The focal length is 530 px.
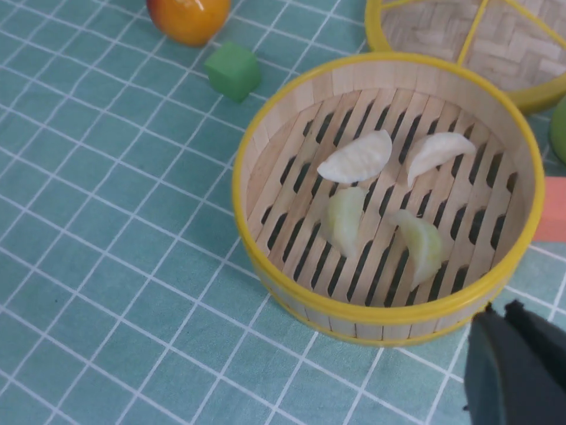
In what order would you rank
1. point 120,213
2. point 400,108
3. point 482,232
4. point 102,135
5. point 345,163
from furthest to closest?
point 102,135 → point 120,213 → point 400,108 → point 345,163 → point 482,232

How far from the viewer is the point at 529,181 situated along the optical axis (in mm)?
368

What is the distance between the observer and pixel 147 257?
45.7cm

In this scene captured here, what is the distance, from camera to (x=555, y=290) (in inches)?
15.39

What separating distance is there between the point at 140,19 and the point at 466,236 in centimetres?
42.3

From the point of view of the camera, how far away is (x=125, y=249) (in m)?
0.465

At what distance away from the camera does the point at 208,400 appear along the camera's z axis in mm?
392

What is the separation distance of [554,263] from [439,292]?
0.105 metres

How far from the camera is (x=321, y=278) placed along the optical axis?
0.388m

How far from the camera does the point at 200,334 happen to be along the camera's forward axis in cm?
41.8

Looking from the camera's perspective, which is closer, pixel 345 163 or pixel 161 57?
pixel 345 163

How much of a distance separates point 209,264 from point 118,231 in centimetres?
9.2

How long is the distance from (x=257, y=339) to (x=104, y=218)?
18.4 centimetres

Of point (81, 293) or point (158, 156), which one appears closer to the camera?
point (81, 293)

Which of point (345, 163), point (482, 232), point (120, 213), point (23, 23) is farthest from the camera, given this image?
point (23, 23)

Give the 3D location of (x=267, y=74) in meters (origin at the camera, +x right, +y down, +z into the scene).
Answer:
(-0.015, -0.135, 0.527)

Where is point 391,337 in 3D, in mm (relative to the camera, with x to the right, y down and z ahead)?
(76, 87, 369)

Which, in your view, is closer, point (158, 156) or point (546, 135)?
point (546, 135)

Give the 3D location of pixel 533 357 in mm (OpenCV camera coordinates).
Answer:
(42, 24, 90)

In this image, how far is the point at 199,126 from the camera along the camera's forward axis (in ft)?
1.686

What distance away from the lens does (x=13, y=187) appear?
0.517 metres

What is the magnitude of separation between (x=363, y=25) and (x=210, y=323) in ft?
1.063

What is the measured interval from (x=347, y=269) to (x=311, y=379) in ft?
0.278
